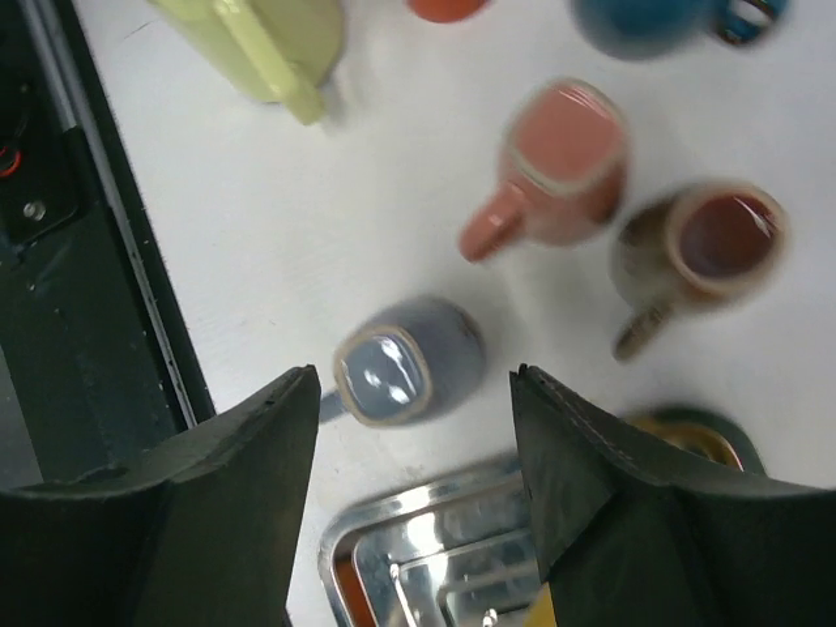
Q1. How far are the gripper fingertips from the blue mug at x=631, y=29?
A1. ~20.8 cm.

